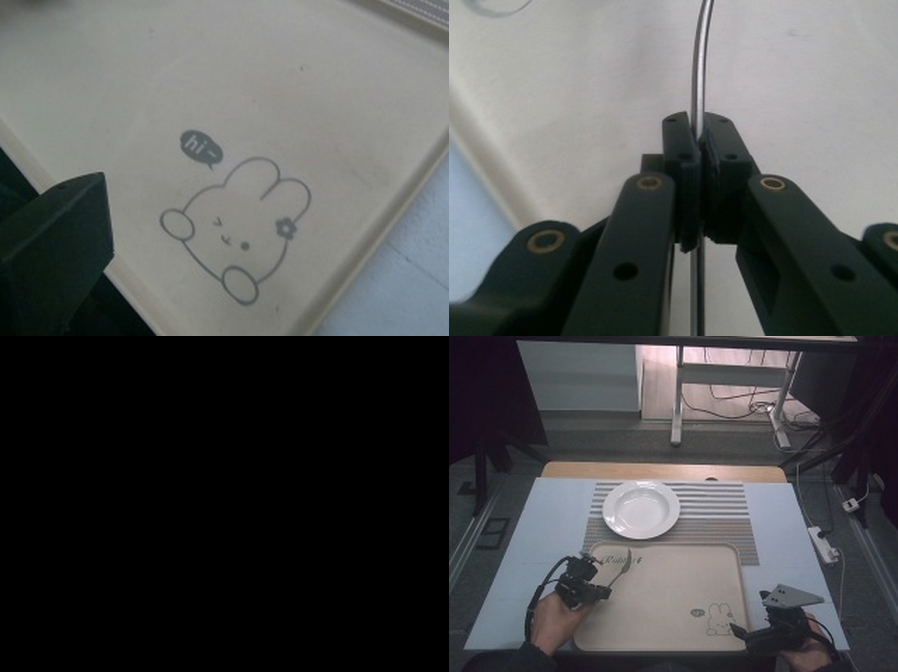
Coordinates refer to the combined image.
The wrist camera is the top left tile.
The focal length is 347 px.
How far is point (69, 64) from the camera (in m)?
0.258
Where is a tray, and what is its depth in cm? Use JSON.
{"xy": [231, 69], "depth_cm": 24.8}
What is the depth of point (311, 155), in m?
0.209
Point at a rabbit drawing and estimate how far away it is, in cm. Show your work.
Location: (238, 230)
Endpoints: (200, 266), (289, 176)
Apparent span = √((289 - 200)² + (266 - 176)²) = 127 px
Actual span ≈ 7.0 cm
Distance = focal length × actual span / apparent span = 347 × 7.0 / 127 = 19.1 cm
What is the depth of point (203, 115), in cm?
22.8
